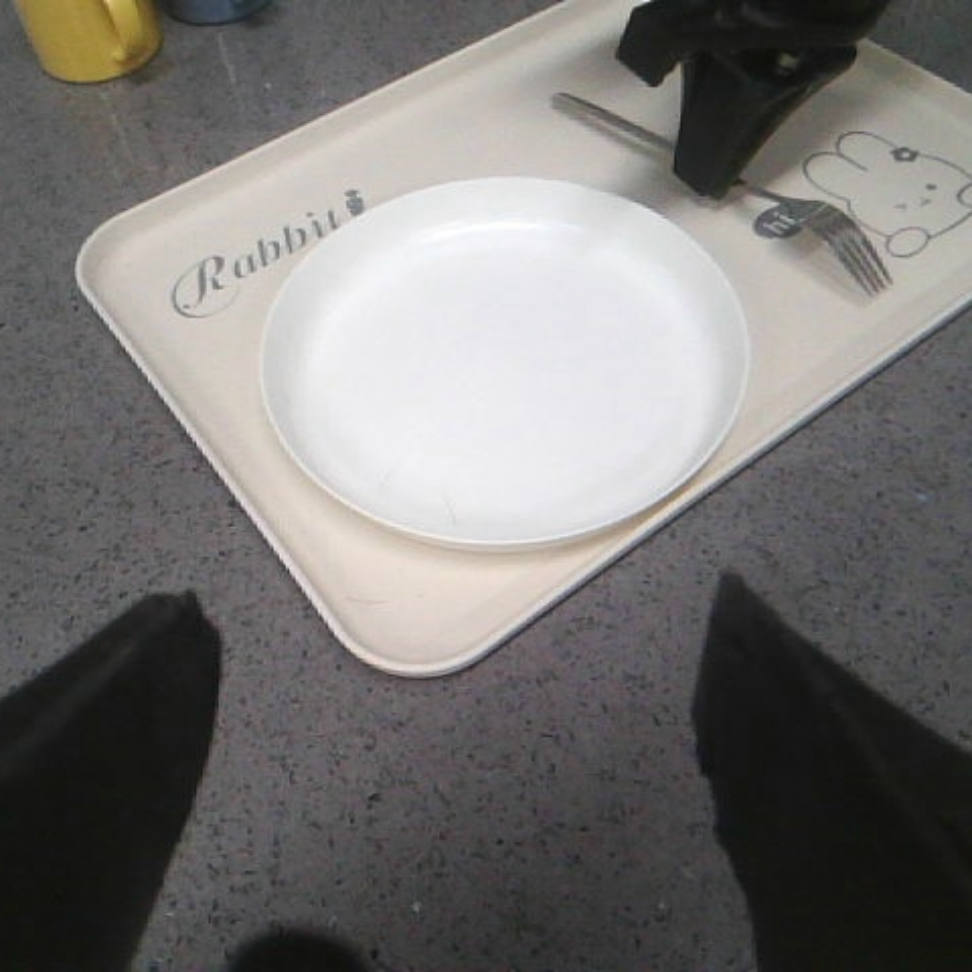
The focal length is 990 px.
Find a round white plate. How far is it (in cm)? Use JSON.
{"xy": [507, 359], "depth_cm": 39.2}
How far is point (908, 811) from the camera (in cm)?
7.5
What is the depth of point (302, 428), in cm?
36.9
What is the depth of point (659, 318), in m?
0.399
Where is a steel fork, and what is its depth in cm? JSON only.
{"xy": [827, 221], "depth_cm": 42.5}
